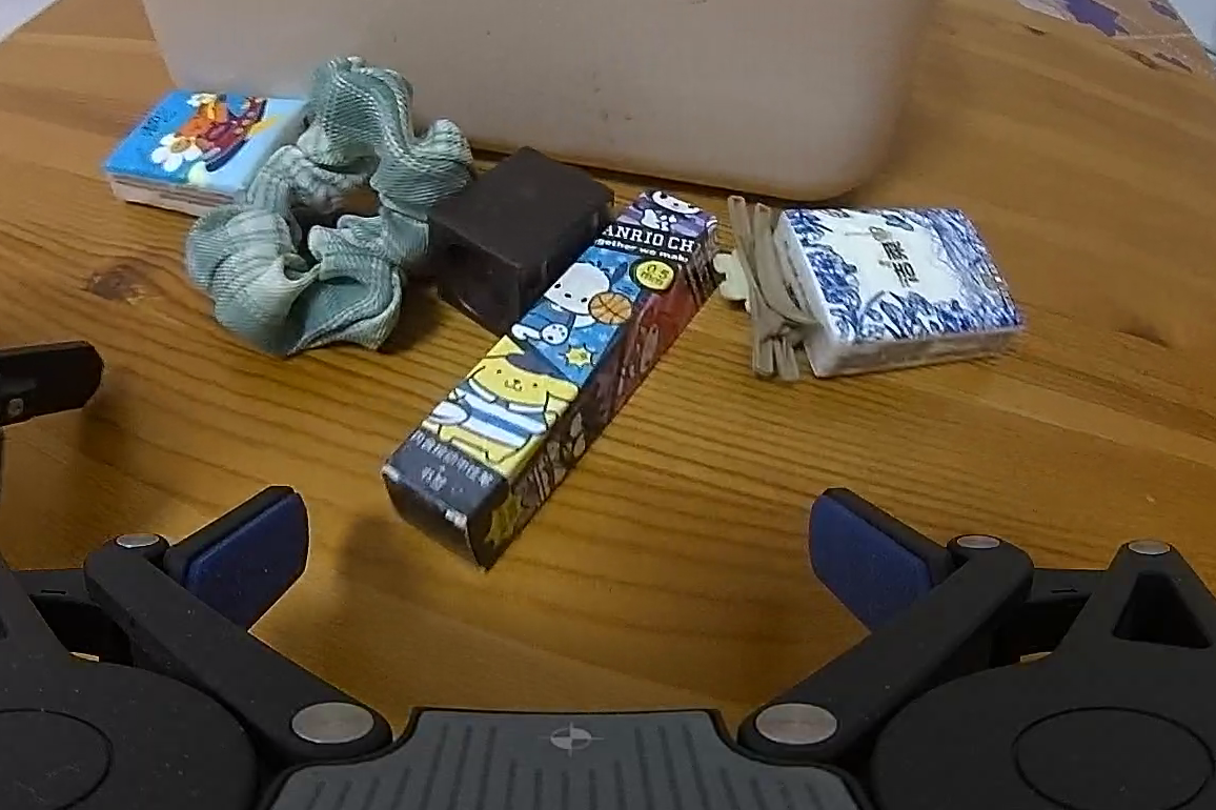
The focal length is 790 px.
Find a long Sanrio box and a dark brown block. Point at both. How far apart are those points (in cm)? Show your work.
Long Sanrio box: pixel (565, 376), depth ≈ 17.6 cm
Dark brown block: pixel (518, 239), depth ≈ 19.4 cm
Difference across the image ≈ 3.5 cm
Depth difference = 19.4 − 17.6 = 1.8 cm
Total distance = √(difference across the image² + depth difference²) = √(3.5² + 1.8²) = 3.9 cm
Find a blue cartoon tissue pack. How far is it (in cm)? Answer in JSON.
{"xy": [202, 149], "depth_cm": 23.5}
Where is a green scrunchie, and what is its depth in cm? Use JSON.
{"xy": [323, 239], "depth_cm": 20.2}
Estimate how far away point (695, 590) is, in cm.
16.6
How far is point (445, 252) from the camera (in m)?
0.205
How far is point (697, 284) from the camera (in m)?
0.214
